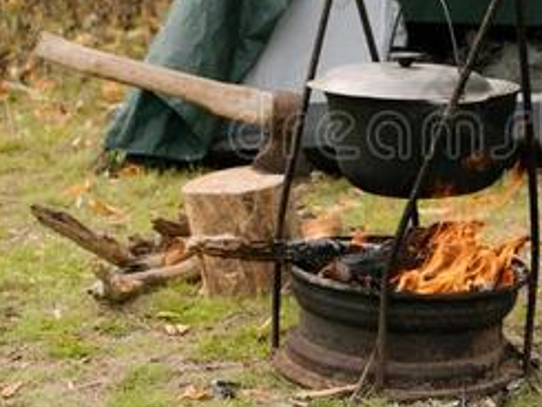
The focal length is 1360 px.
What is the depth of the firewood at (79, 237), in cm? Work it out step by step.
Endpoints: (30, 206), (135, 264)
Physical span ≈ 39.6 cm
Apparent span = √((135 - 30)² + (264 - 206)²) = 120 px
Depth = focal length × physical span / apparent span = 1360 × 39.6 / 120 = 448.8 cm
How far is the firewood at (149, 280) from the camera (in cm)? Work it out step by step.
Endpoints: (90, 286), (199, 278)
Physical span ≈ 35.5 cm
Apparent span = √((199 - 90)² + (286 - 278)²) = 109 px
Depth = focal length × physical span / apparent span = 1360 × 35.5 / 109 = 442.9 cm
